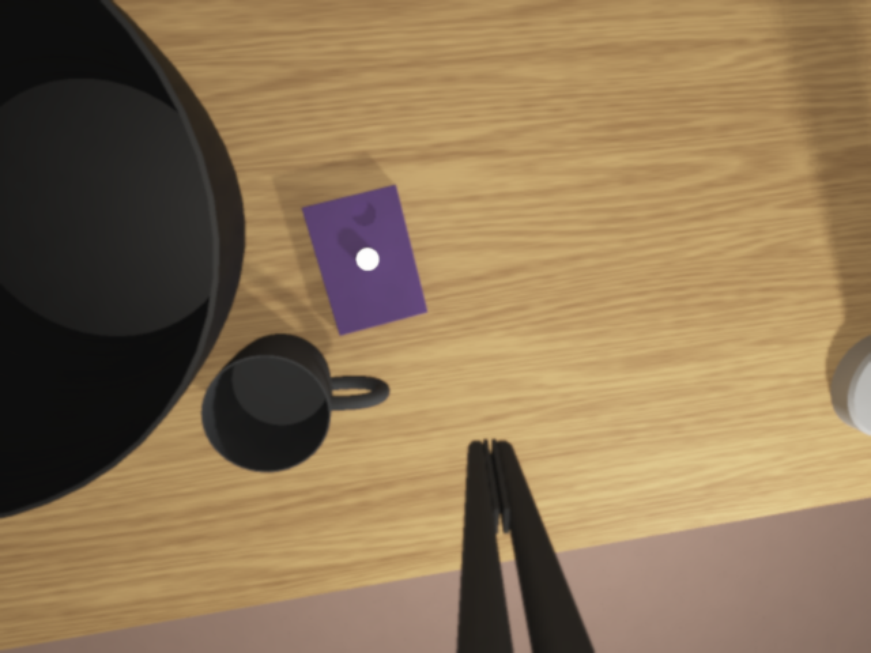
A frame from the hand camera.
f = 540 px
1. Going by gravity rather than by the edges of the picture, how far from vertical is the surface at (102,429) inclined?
7 deg
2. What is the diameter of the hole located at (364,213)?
0.6 inches
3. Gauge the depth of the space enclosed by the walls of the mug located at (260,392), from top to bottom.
2.5 inches
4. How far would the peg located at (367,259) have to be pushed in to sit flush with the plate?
0.3 inches
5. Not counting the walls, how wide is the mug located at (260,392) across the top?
2.9 inches
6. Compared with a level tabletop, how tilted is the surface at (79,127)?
0 deg
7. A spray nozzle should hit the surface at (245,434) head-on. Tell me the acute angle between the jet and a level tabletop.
3 deg
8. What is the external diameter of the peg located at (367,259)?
0.5 inches
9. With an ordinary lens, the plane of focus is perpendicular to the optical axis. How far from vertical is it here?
74 deg
